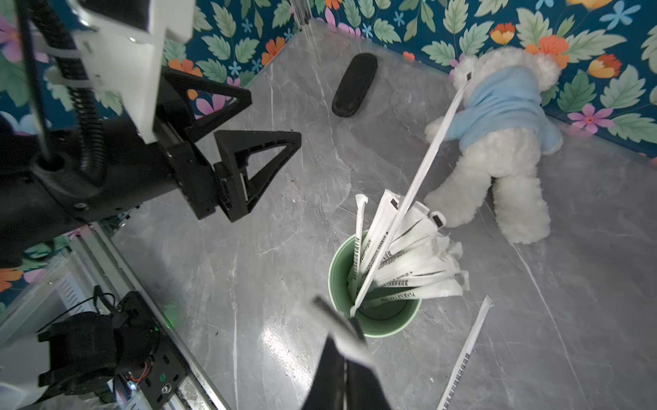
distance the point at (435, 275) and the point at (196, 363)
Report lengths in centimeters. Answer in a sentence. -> A string stretched from the point at (435, 275) to the point at (196, 363) would measure 43.1cm.
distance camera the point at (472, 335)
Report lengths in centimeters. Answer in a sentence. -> From the lens, the point at (472, 335) is about 34.4cm away.
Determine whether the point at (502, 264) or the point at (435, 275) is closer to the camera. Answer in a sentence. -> Weighing the point at (502, 264) against the point at (435, 275) for camera distance, the nearer is the point at (435, 275).
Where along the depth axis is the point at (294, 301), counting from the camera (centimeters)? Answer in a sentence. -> The camera is separated from the point at (294, 301) by 40.5cm.
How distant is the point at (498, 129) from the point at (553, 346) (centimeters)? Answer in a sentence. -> Going straight from the point at (553, 346) to the point at (498, 129) covers 29.7cm.
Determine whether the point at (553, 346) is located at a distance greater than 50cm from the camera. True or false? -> false
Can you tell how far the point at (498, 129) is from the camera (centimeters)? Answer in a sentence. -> The distance between the camera and the point at (498, 129) comes out to 33.0cm.
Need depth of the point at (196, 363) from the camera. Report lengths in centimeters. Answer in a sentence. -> The distance between the lens and the point at (196, 363) is 39.8cm.
